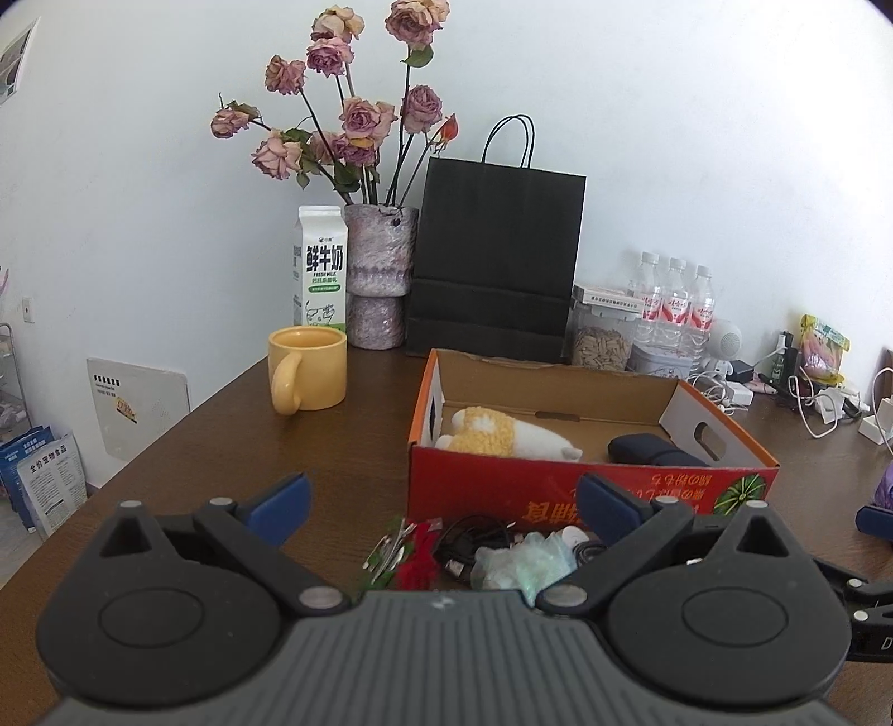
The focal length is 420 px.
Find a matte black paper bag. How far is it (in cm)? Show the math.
Location: (497, 263)
Edges: (418, 228), (577, 248)
Apparent span = √((577 − 418)² + (248 − 228)²) = 160 px
Physical span ≈ 25.0 cm
Distance from the camera = focal length × physical span / apparent span = 420 × 25.0 / 160 = 65.6 cm
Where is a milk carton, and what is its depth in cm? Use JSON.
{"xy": [320, 268], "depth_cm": 59.8}
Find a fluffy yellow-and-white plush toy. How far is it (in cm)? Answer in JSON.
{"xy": [503, 436], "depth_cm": 34.7}
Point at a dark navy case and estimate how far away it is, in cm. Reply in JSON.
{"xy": [653, 450], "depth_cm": 36.9}
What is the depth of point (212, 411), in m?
0.430
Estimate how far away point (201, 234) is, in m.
0.761
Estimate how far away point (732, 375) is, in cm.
71.3
